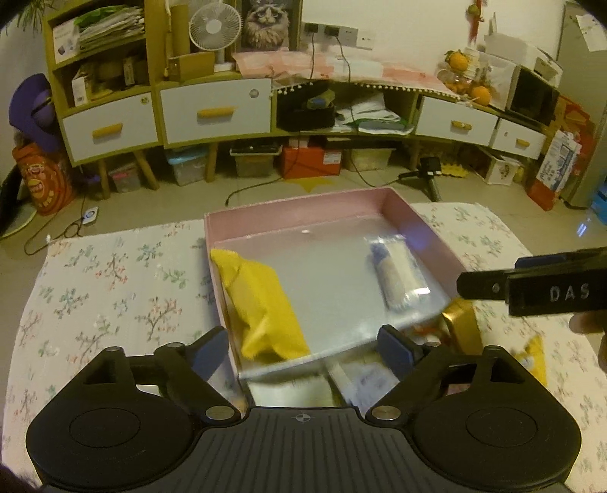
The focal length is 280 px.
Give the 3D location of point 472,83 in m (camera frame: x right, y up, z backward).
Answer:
(0.824, 0.876, -1.000)

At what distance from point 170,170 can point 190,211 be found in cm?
28.3

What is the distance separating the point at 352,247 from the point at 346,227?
0.038m

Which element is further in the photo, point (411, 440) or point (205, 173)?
point (205, 173)

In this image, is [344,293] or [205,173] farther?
[205,173]

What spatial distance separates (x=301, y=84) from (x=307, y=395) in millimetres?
906

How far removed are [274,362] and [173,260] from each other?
194mm

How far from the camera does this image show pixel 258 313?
0.218 m

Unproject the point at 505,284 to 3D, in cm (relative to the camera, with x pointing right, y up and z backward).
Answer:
(11.2, -1.2, -12.9)

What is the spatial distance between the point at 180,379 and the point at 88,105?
1.042 metres

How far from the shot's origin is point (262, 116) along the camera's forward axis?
85.6 centimetres

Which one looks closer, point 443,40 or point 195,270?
point 195,270

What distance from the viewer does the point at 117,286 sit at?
287mm

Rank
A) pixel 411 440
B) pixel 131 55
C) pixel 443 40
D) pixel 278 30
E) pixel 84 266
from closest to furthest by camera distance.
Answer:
pixel 411 440
pixel 84 266
pixel 131 55
pixel 278 30
pixel 443 40

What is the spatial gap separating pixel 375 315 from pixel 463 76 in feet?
4.538

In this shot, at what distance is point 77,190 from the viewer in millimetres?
908

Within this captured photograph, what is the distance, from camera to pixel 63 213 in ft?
2.819

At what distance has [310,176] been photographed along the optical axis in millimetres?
1077

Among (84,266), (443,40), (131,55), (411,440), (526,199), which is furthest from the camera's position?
(526,199)

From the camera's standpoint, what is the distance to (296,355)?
21.8cm

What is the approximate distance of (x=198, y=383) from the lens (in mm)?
72

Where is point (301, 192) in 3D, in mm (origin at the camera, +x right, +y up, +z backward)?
(-12, 256, -1014)

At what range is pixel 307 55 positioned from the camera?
799 mm
